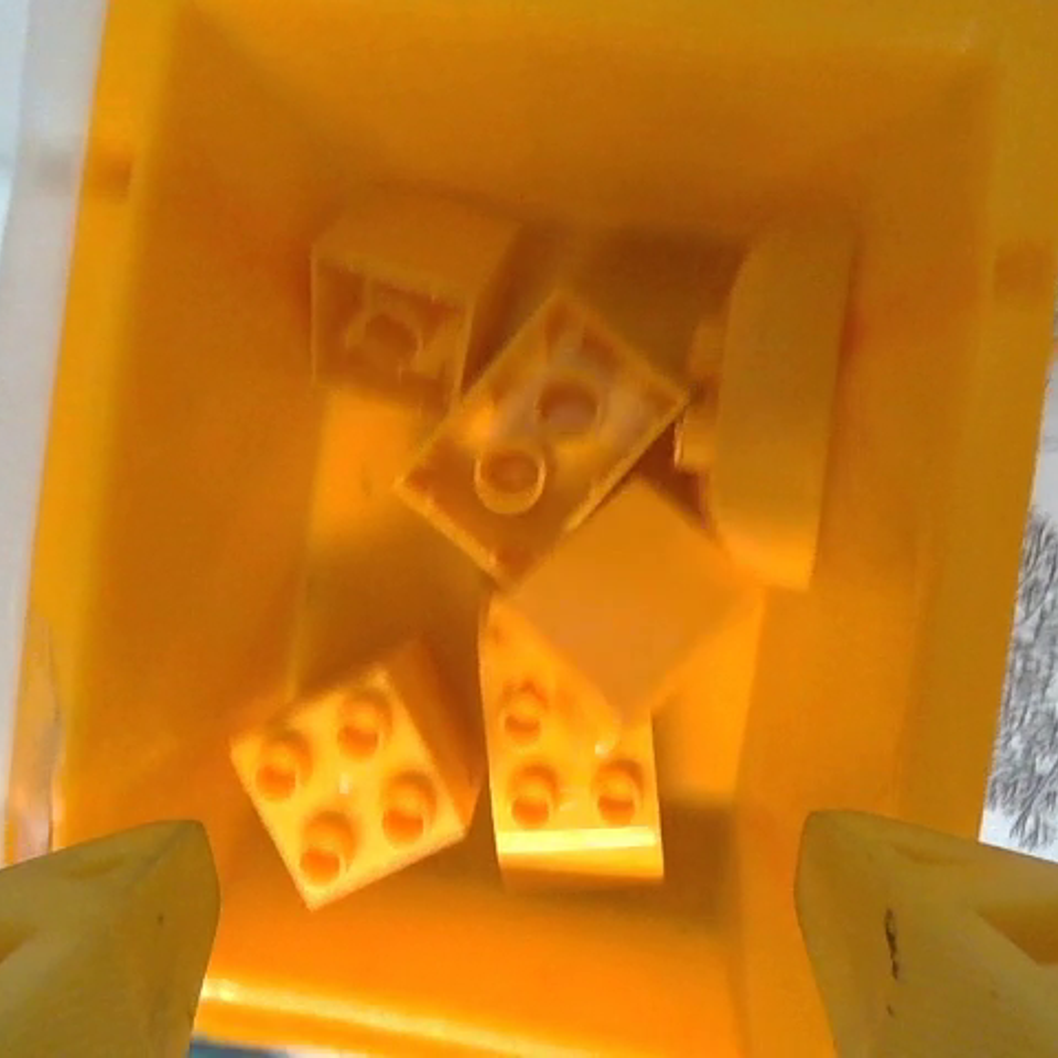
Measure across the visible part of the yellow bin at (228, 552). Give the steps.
Real size ≈ 12.1 cm
Edges: (47, 472), (1016, 549)
Apparent size = √((1016 - 47)² + (549 - 472)²) = 972 px
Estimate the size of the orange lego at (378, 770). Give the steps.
Real size ≈ 3.7 cm
Edges: (269, 829), (456, 729)
Apparent size = √((456 - 269)² + (829 - 729)²) = 212 px
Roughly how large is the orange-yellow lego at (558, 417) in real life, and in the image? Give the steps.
Real size ≈ 4.8 cm
Edges: (453, 539), (625, 341)
Apparent size = √((625 - 453)² + (539 - 341)²) = 262 px
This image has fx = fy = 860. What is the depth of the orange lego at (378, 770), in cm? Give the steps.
Distance from the camera = focal length · real size / apparent size = 860 · 3.7 / 212 = 15.0 cm
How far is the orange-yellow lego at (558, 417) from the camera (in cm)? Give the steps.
Distance from the camera = focal length · real size / apparent size = 860 · 4.8 / 262 = 15.8 cm
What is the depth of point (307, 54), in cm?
12.0
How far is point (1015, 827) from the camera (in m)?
0.17
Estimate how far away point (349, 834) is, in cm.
14.6
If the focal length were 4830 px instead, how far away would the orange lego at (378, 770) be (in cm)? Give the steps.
Distance from the camera = focal length · real size / apparent size = 4830 · 3.7 / 212 = 84.3 cm
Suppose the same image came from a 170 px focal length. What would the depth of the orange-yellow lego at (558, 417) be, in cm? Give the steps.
Distance from the camera = focal length · real size / apparent size = 170 · 4.8 / 262 = 3.1 cm
